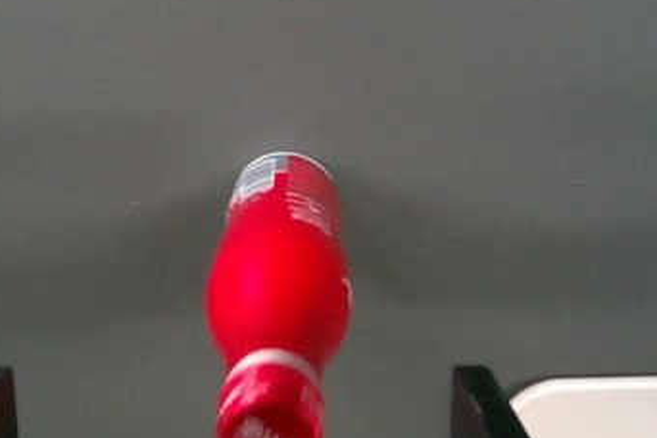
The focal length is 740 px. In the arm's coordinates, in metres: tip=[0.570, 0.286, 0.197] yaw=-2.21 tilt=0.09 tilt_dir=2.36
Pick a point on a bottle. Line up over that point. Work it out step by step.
Bottle: at (277, 283)
Spot straight below the gripper: (251, 193)
Offset right in the image: about 0.010 m
Offset up in the image: about -0.010 m
Image right, in the arm's axes = (cos(yaw), sin(yaw)) = (cos(-2.21), sin(-2.21)) = (-0.597, -0.803)
Image up, in the arm's axes = (-sin(yaw), cos(yaw)) = (0.803, -0.597)
Move = offset right * image right + offset up * image up = 0.010 * (-0.597, -0.803) + (-0.010) * (0.803, -0.597) = (-0.014, -0.002) m
New position = tip + move = (0.570, 0.286) + (-0.014, -0.002) = (0.556, 0.284) m
Distance to move = sqrt((-0.014)^2 + (-0.002)^2) = 0.014 m
Lined up already (within 0.02 m)? 0.014 < 0.02, so yes
